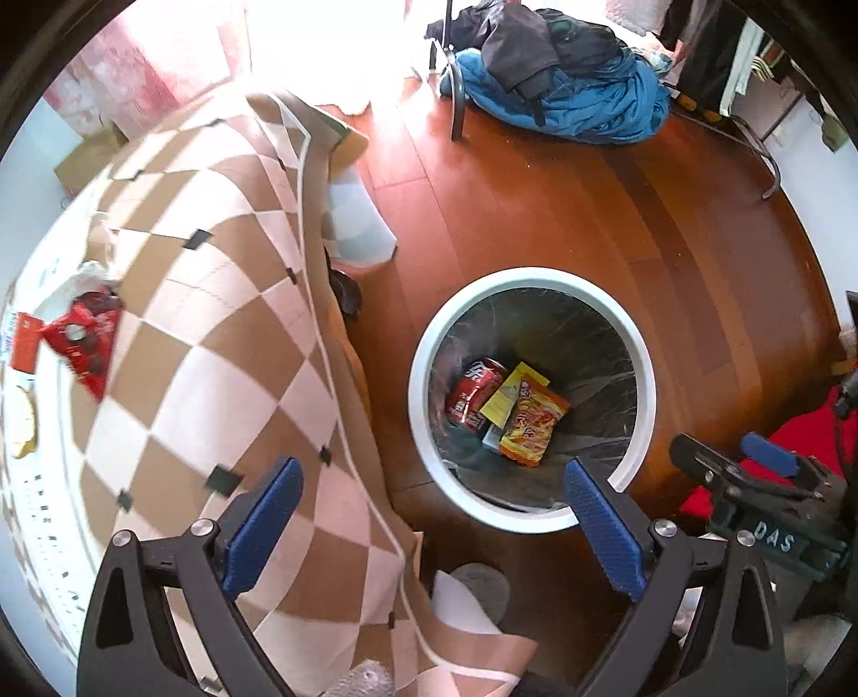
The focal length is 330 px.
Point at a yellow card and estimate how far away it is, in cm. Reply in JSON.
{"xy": [507, 394], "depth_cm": 47.6}
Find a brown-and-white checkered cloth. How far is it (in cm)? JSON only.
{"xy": [214, 343], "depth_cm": 12.3}
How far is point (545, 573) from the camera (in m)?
0.50
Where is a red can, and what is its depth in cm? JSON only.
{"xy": [475, 394], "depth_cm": 48.2}
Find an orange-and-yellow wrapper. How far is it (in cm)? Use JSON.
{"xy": [530, 425], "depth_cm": 43.8}
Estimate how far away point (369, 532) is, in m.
0.18
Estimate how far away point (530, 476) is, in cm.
38.0
